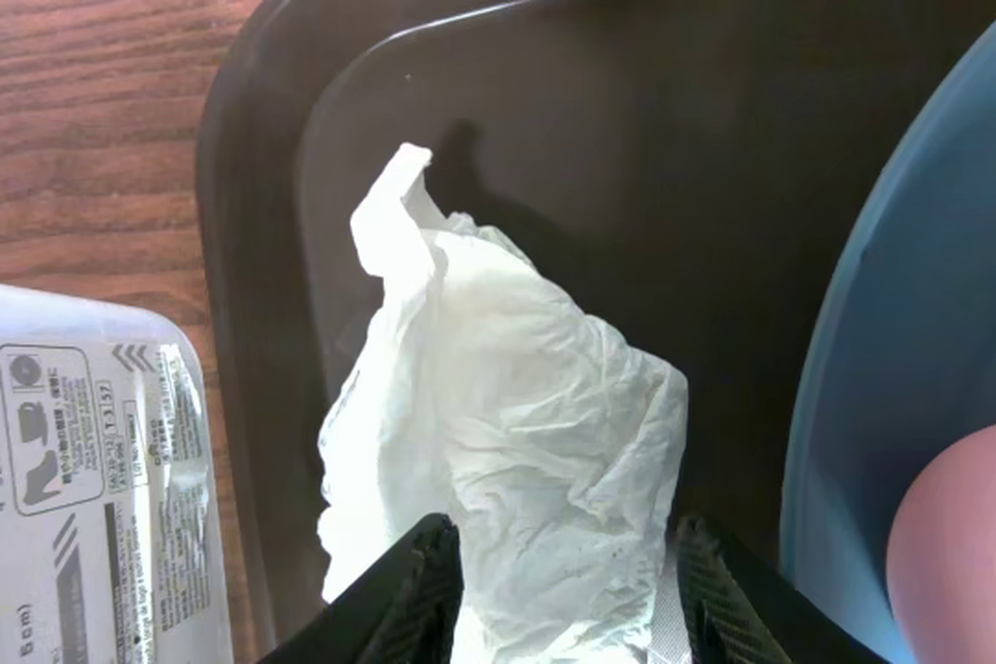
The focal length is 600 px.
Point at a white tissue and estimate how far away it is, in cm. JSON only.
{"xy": [508, 417], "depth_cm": 10.6}
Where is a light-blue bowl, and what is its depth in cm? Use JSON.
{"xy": [984, 331], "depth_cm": 11.5}
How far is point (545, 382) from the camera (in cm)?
10.6
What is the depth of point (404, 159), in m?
0.107
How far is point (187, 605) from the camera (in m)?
0.116
